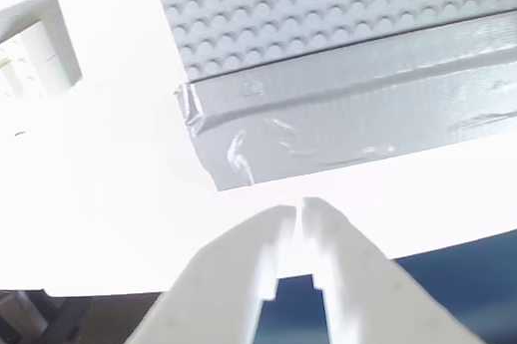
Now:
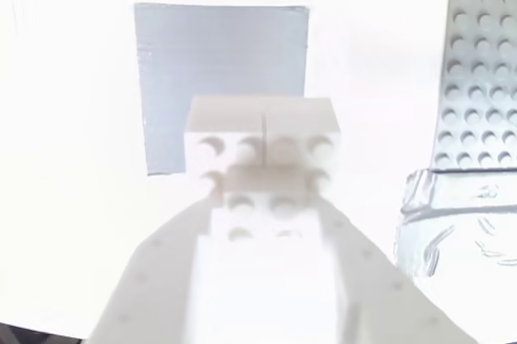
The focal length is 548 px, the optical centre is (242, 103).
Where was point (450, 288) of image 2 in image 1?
[281, 194]
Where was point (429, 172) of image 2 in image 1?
[189, 84]
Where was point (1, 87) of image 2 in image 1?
out of view
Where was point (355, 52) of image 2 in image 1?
[91, 9]
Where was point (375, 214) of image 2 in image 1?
[167, 131]
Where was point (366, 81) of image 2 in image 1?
[107, 27]
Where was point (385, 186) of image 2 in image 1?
[161, 105]
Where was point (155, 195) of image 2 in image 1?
[29, 150]
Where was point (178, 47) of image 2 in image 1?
[1, 44]
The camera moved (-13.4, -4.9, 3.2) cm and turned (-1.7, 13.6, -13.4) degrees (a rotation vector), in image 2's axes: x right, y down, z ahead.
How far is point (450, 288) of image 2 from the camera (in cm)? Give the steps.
Same point in image 1: (281, 194)
Lens distortion: too large to triangulate
Estimated depth ≈ 19.9 cm
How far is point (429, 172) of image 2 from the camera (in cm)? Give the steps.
Same point in image 1: (189, 84)
Lens distortion: too large to triangulate
Estimated depth ≈ 17.6 cm
